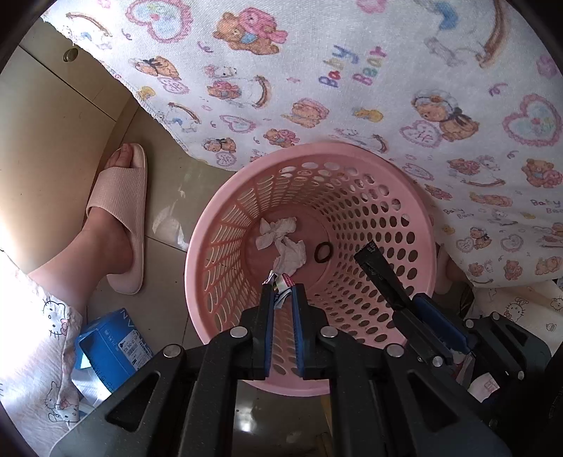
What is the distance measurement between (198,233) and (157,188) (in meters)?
0.26

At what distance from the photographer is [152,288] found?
352 millimetres

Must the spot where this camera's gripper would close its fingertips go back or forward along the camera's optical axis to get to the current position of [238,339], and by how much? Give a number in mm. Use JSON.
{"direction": "back", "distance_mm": 57}

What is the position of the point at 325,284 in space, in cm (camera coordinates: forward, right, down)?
(37.7, 8.1, 9.1)

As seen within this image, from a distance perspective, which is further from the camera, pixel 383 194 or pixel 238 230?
pixel 238 230

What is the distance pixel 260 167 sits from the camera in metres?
0.15

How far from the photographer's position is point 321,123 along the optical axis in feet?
0.45

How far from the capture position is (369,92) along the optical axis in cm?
8.3

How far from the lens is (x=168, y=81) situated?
103mm

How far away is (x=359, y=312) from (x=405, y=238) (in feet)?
0.40

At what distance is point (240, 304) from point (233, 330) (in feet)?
0.64

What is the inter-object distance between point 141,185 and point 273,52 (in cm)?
33.1

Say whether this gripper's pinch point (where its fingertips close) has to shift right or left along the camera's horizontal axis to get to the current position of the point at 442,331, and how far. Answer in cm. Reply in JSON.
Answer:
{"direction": "right", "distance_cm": 10.6}

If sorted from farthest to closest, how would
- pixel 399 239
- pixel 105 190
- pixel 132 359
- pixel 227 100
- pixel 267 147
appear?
pixel 132 359 > pixel 105 190 > pixel 399 239 > pixel 267 147 > pixel 227 100

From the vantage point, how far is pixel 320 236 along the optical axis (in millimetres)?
390

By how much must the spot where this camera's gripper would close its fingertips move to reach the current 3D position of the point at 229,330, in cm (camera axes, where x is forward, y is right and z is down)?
(-5.1, -2.0, 0.4)

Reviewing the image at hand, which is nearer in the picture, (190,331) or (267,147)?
(267,147)

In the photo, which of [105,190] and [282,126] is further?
[105,190]

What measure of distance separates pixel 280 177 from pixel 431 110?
0.15 meters

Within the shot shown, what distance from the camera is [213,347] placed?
68 millimetres

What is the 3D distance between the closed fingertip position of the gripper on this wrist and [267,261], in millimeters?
247

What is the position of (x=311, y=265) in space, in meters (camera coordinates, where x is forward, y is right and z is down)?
(0.391, 0.057, 0.057)

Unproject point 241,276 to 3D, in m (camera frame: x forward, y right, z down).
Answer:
(0.335, -0.061, 0.066)

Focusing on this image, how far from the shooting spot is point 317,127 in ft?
0.48

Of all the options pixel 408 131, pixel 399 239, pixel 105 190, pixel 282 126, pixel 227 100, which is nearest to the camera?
pixel 408 131

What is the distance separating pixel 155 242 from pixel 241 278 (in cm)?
17.8

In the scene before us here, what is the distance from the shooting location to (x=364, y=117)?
0.356ft
